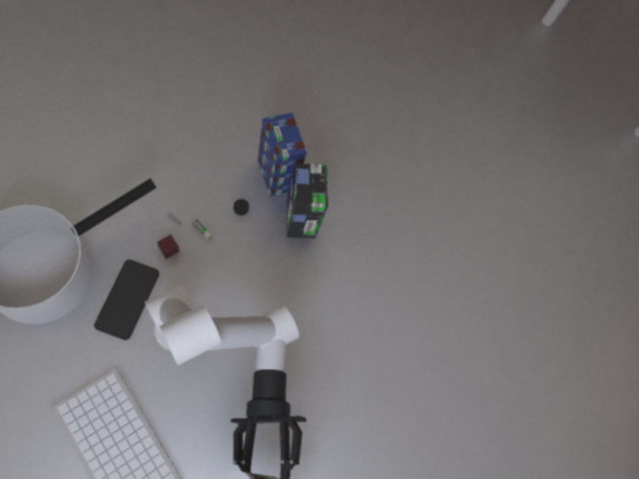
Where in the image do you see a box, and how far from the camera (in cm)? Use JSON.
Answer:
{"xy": [280, 152], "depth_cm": 116.8}

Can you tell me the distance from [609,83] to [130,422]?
1.401 meters

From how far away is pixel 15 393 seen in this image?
3.555 feet

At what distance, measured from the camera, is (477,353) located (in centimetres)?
125.2

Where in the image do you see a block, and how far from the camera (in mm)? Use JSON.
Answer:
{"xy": [168, 246], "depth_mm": 1201}

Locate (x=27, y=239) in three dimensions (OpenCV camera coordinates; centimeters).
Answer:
(-58.4, 0.1, 118.9)

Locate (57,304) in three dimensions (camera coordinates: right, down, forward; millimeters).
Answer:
(-477, 119, 1085)

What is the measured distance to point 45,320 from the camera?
1.127 metres

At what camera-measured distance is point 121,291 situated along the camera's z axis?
3.857 ft

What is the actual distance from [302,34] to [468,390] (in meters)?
0.918

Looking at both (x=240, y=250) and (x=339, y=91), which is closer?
(x=240, y=250)

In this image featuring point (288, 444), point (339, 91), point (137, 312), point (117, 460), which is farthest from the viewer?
point (339, 91)

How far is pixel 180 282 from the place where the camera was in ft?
3.969

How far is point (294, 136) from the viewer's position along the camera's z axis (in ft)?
3.891

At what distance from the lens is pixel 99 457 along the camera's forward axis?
3.449 ft

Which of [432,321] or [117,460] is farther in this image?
[432,321]

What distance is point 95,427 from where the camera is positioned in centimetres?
106.8

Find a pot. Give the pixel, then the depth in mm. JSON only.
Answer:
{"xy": [35, 258], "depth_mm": 1177}

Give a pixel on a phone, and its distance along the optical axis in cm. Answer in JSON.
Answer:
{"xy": [127, 299], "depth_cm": 117.2}

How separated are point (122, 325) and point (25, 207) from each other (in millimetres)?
285

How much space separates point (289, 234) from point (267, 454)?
1.431ft
